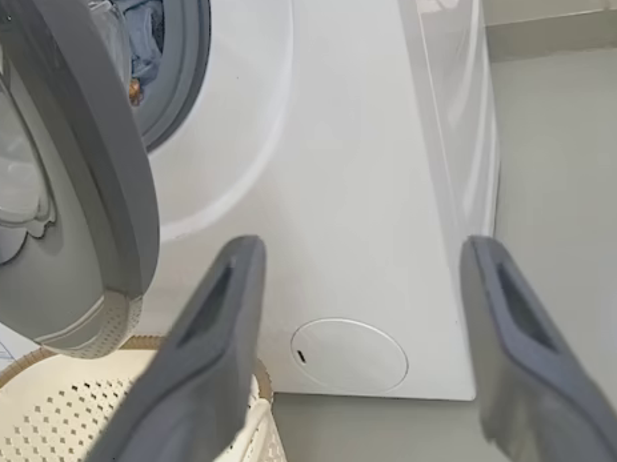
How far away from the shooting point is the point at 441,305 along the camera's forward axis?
505mm

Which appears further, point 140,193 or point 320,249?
point 320,249

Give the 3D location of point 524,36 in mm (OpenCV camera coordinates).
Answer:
(351, -315, 1020)

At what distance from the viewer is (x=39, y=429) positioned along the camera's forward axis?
0.63 metres

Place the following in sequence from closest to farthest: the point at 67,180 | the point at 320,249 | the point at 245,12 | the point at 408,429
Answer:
the point at 67,180
the point at 245,12
the point at 320,249
the point at 408,429

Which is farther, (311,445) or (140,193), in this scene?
(311,445)

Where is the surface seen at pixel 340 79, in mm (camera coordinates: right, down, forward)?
(20, -95, 401)

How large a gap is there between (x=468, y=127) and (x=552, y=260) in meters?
0.21

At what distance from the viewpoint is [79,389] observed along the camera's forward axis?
0.63 m

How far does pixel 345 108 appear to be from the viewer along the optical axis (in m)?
0.41

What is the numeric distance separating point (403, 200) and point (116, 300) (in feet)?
0.68

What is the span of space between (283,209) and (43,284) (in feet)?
0.55

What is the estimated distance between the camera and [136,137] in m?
0.27

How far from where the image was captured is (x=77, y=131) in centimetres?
25.3

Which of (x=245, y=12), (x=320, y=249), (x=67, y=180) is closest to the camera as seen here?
(x=67, y=180)

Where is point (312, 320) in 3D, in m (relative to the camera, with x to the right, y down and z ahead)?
(0.003, 0.074, 0.559)

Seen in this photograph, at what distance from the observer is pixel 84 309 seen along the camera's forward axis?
0.35m

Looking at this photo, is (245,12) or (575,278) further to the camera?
(575,278)

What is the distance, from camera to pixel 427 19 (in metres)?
0.43

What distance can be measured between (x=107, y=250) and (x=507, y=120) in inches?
29.67

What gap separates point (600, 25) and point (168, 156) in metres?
0.78

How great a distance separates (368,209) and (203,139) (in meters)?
0.13

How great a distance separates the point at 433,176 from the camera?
1.427 feet
